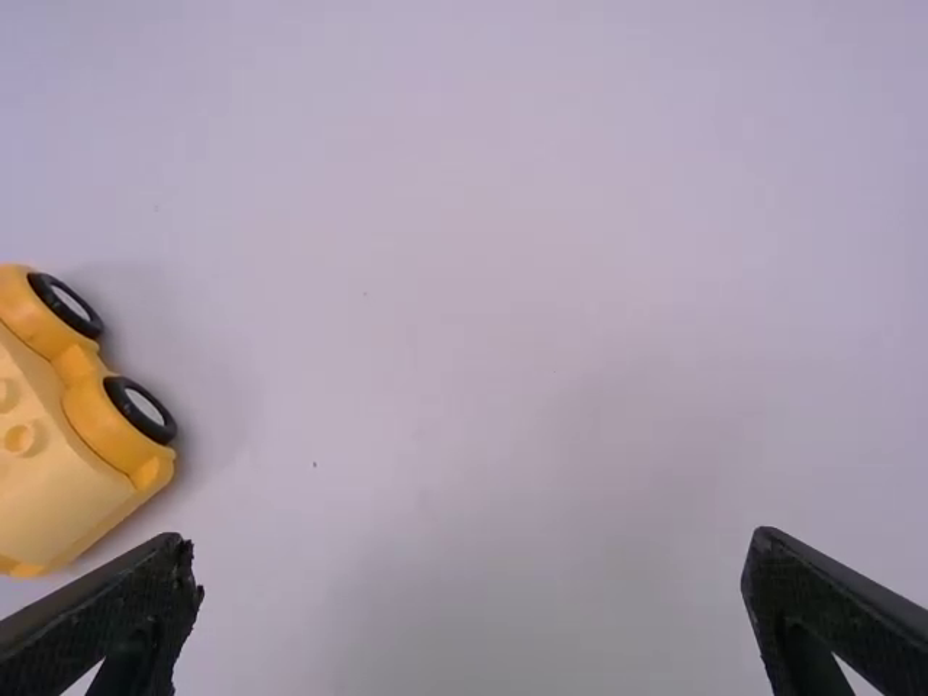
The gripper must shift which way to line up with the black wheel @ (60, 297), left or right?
Going by the photo, left.
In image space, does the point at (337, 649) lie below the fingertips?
Yes.
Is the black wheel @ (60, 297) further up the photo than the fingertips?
Yes.
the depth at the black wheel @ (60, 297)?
Somewhere near 7.1 inches.
